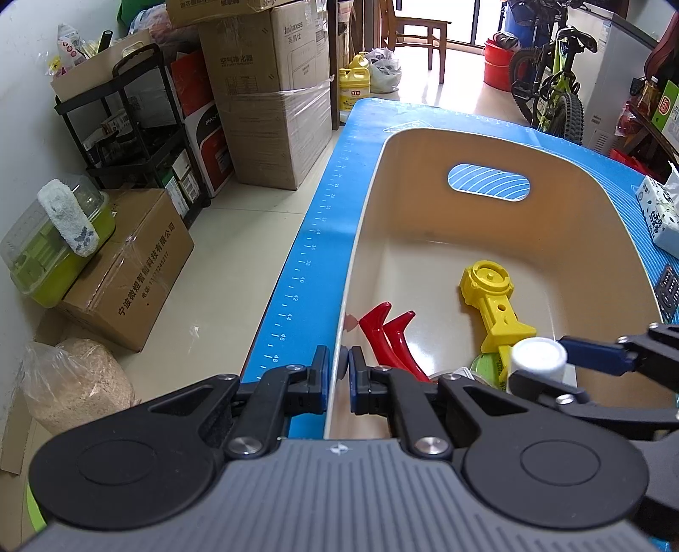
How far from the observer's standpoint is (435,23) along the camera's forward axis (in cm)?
132.0

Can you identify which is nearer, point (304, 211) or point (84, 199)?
point (84, 199)

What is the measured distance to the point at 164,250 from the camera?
780 mm

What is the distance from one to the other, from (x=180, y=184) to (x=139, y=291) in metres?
0.378

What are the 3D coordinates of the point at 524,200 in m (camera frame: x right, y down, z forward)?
(0.173, -0.074, 0.256)

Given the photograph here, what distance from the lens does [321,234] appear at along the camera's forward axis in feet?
1.058

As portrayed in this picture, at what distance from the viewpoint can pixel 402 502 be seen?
44mm

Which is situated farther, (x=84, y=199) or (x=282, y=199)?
(x=282, y=199)

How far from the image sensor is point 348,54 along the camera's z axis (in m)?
1.354

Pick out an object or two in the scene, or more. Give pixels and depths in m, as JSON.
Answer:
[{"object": "beige bin", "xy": [593, 237], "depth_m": 0.207}]

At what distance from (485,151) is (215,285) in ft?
2.573

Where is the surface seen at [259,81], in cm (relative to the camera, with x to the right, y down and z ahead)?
(-22.5, -54.9, 73.8)

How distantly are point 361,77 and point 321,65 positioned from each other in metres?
0.380

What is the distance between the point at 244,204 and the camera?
3.401 ft

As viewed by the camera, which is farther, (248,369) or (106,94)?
(106,94)

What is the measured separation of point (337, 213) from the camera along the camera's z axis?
33.9 centimetres

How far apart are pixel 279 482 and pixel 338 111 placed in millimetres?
1410

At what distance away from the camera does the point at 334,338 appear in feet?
0.840
